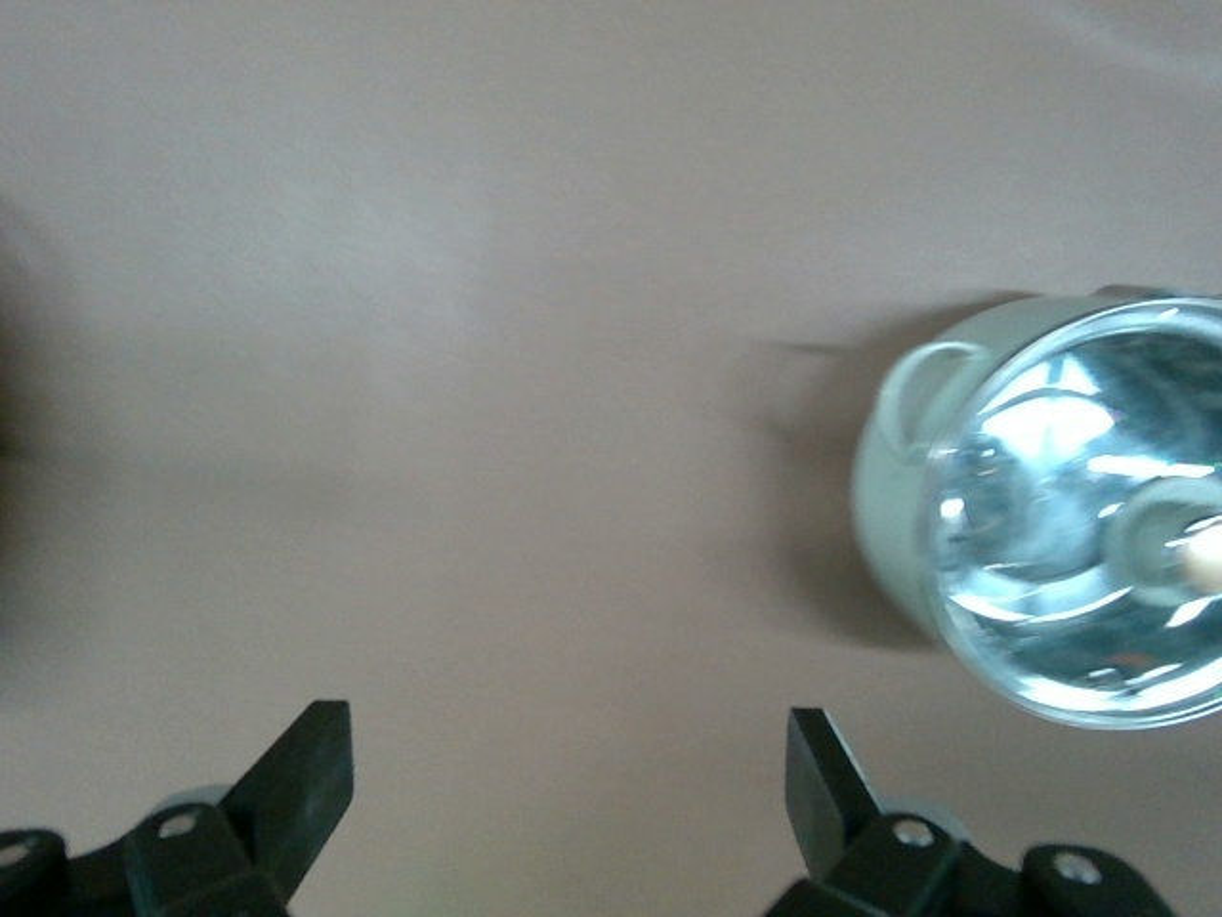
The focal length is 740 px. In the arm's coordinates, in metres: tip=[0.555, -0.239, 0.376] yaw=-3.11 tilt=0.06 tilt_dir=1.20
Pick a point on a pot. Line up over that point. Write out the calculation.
Pot: pixel (1051, 516)
Where the gripper would land: (615, 477)
Offset right in the picture ~ 0.289 m
Offset up in the picture ~ -0.021 m
Picture right, in the arm's axes = (cos(yaw), sin(yaw)) = (cos(-3.11), sin(-3.11)) = (-1.000, -0.032)
Picture up, in the arm's axes = (-sin(yaw), cos(yaw)) = (0.032, -1.000)
Move = offset right * picture right + offset up * picture up = 0.289 * (-1.000, -0.032) + (-0.021) * (0.032, -1.000) = (-0.290, 0.012) m
Goal = tip + move = (0.555, -0.239) + (-0.290, 0.012) = (0.265, -0.227) m
Length of the move = sqrt((-0.290)**2 + 0.012**2) = 0.290 m
Lined up before moving (within 0.02 m)? 0.290 >= 0.02, so no
